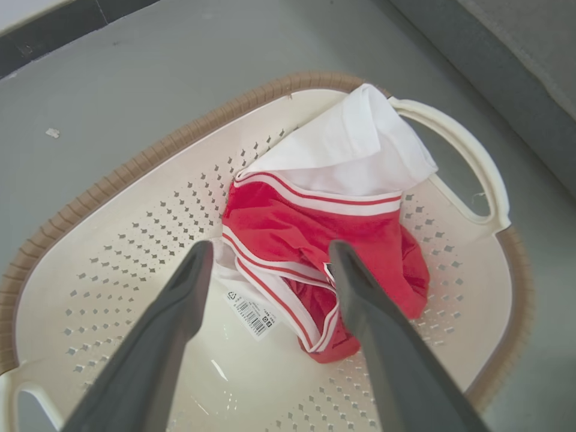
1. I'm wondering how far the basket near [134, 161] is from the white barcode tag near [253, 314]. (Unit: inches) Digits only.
7.1
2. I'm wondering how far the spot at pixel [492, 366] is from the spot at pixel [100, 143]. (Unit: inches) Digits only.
15.7
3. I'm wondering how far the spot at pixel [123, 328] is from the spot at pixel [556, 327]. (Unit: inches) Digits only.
18.9
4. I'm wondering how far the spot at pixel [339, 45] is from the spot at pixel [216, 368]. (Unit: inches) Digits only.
16.8
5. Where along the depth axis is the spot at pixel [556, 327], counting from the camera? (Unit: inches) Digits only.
13.8
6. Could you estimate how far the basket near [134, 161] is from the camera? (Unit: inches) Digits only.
6.5
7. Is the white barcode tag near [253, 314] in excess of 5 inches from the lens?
yes
